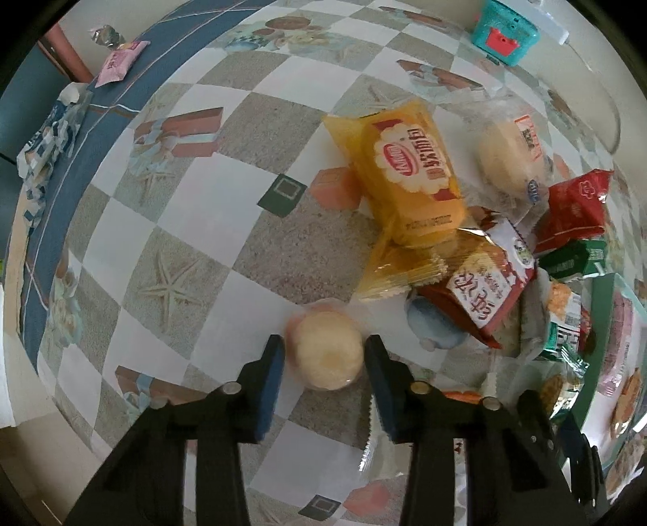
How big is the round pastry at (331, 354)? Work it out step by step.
Physical size ≈ 4.2 cm
Edge pixels: (304, 312), (350, 384)
Apparent size = √((350 - 304)² + (384 - 312)²) = 85 px
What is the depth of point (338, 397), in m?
0.125
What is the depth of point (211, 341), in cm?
12.8
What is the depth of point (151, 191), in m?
0.138
